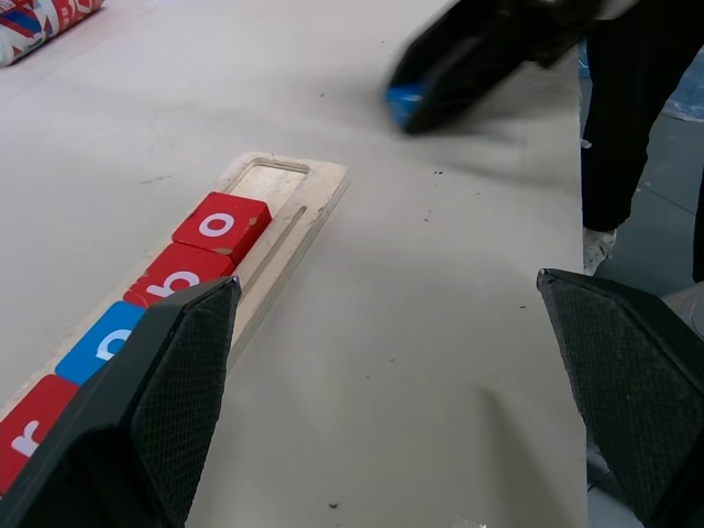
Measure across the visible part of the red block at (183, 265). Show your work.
Physical span ≈ 3.3 cm
Endpoints: (131, 286), (216, 253)
Span in pixels = sqrt((216 - 131)^2 + (286 - 253)^2) = 91 px
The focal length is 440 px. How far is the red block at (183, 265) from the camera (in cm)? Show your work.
Depth = focal length * physical span / span in pixels = 440 * 3.3 / 91 = 16.0 cm
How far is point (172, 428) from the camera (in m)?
0.07
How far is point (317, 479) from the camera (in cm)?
11.6
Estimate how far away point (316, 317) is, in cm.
15.4
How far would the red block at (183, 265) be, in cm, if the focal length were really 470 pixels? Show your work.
Depth = focal length * physical span / span in pixels = 470 * 3.3 / 91 = 17.0 cm
